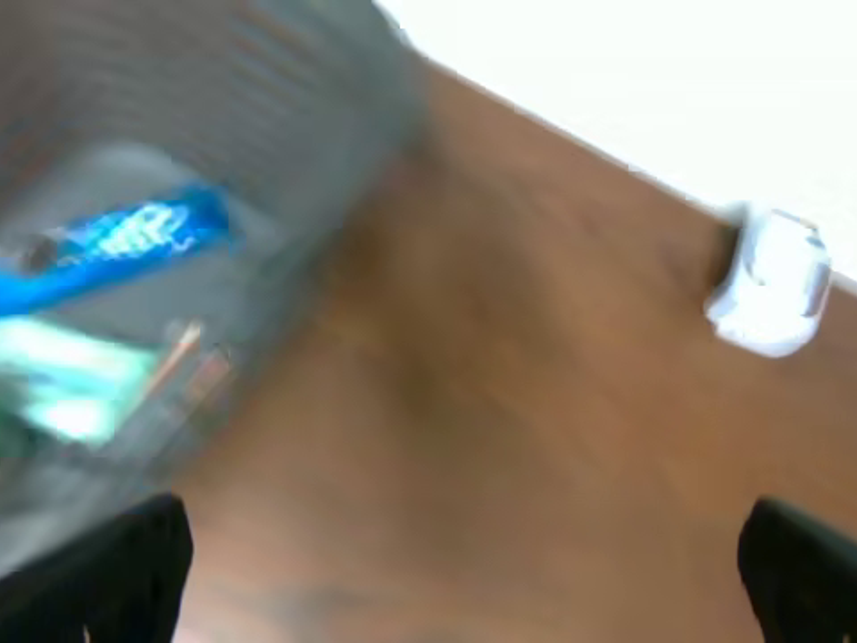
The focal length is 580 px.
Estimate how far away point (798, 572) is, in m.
0.079
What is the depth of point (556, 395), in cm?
57.4
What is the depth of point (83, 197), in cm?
48.4
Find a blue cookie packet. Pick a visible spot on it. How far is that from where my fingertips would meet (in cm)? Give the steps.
Where the fingertips would meet: at (455, 527), depth: about 9.5 cm
Blue cookie packet: at (106, 249), depth: about 44.3 cm
Forward = object depth - fingertip depth = 44.3 - 9.5 = 34.8 cm
Right of the fingertips: about -27.3 cm
Down from the fingertips: about -9.0 cm
Distance = sqrt(forward^2 + right^2 + down^2) = sqrt(34.8^2 + (-27.3)^2 + (-9.0)^2) = 45.1 cm
